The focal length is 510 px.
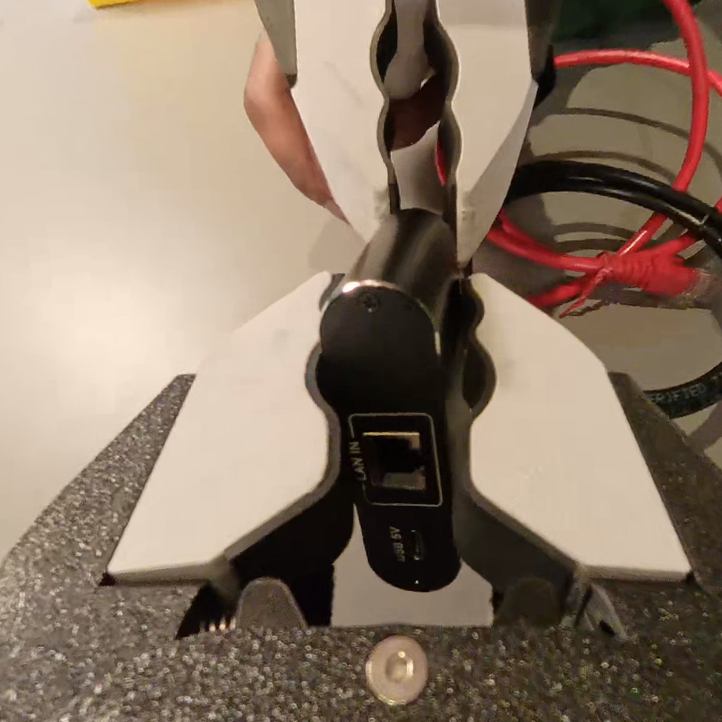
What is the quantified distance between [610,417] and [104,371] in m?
0.213

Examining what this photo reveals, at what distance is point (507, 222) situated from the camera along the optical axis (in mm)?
222

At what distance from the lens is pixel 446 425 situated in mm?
99

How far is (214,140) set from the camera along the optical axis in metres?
0.304

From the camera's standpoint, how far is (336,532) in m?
0.076

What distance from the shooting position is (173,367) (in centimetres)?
22.8

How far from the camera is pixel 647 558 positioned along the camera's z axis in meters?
0.063

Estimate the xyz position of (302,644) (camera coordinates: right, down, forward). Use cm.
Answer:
(-0.5, 2.8, 5.4)

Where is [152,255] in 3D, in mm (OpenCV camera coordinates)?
(-103, -55, 264)

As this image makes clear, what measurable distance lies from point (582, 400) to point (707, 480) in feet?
0.069

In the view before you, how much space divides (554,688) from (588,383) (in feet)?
0.171

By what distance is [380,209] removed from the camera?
0.134m

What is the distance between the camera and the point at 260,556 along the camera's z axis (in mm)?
69

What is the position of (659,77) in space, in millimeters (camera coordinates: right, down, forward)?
(177, -168, 276)

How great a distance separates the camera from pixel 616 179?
20.8 centimetres
